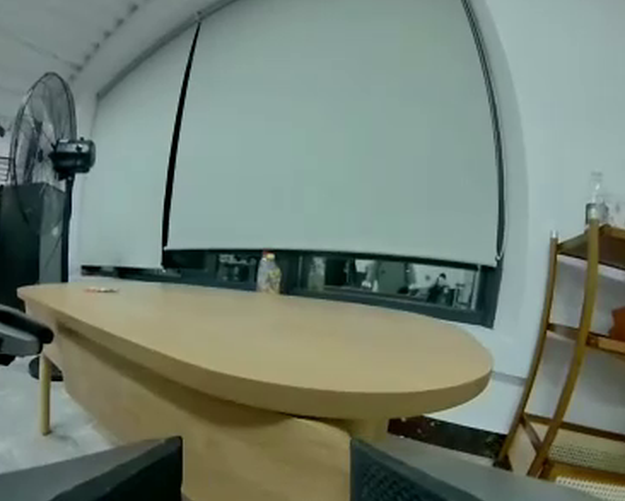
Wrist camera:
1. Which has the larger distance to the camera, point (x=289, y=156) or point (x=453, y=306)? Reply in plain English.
Of point (x=289, y=156) and point (x=453, y=306), the more distant from the viewpoint is point (x=289, y=156).
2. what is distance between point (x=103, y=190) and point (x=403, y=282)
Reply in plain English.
As the crow flies, point (x=103, y=190) to point (x=403, y=282) is 2.59 m.
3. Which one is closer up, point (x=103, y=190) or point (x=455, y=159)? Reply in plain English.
Of point (x=103, y=190) and point (x=455, y=159), the shallower in depth is point (x=455, y=159).
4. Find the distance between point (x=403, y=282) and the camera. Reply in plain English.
Seen from the camera, point (x=403, y=282) lies at a depth of 1.15 m.
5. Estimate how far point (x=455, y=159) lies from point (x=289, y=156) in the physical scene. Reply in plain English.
distance from point (x=289, y=156) to point (x=455, y=159) is roughly 0.71 m
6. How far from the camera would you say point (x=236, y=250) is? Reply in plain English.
Relative to the camera, point (x=236, y=250) sits at a depth of 1.31 m.
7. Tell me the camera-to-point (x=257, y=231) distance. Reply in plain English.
In this image, the depth of point (x=257, y=231) is roughly 1.27 m.
